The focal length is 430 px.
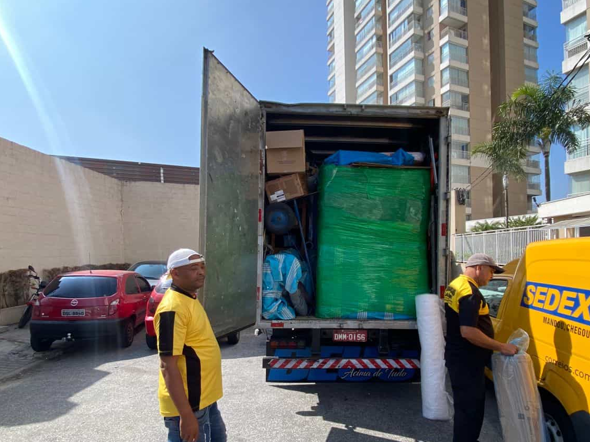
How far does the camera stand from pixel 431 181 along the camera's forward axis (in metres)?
4.62

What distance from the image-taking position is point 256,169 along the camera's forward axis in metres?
4.72

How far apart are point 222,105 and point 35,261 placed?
980 cm

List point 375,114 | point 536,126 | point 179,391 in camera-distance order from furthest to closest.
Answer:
1. point 536,126
2. point 375,114
3. point 179,391

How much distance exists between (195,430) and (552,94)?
23473mm

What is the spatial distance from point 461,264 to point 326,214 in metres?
15.1

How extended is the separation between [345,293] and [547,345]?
185cm

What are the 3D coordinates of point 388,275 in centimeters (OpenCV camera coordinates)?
(95, 56, 426)

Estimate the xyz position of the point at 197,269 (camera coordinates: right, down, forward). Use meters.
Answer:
(-0.57, 0.29, 2.53)

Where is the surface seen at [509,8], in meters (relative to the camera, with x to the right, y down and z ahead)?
(20.52, -20.11, 41.51)

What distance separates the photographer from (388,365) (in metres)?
4.08

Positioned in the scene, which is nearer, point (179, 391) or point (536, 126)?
point (179, 391)

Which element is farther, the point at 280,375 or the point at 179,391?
the point at 280,375

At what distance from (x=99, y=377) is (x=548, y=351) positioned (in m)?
5.65

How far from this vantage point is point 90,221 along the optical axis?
563 inches

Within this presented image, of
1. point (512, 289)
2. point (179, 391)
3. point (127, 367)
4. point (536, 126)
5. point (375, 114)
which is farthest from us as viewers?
point (536, 126)

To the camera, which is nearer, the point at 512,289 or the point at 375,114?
the point at 512,289

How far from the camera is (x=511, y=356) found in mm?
2624

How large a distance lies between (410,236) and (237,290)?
188 centimetres

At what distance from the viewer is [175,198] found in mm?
17536

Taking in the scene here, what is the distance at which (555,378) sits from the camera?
2.83 metres

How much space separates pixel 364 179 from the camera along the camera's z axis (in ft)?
14.4

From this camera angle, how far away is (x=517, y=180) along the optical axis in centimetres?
2466
